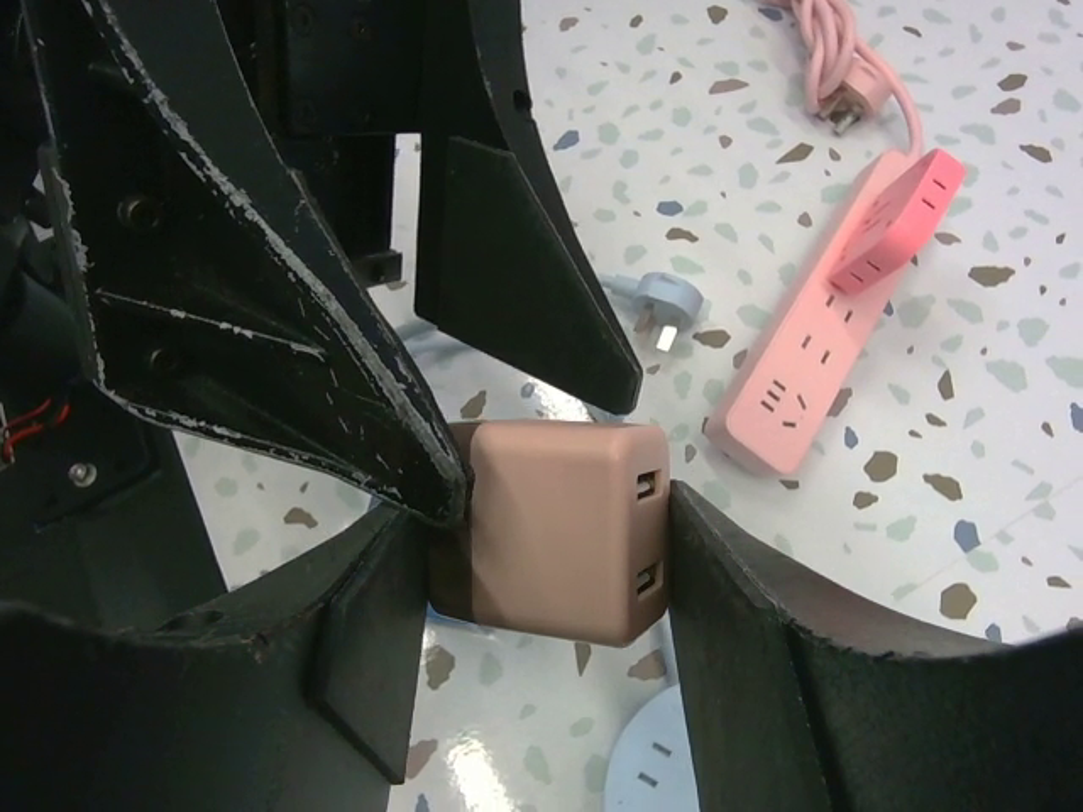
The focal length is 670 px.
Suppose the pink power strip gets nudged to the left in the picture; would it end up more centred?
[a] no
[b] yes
b
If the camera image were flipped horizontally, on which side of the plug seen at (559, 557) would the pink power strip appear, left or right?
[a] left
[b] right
a
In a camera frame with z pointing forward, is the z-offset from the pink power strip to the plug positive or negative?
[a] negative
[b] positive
a
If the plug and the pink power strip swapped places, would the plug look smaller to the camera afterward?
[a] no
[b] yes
b
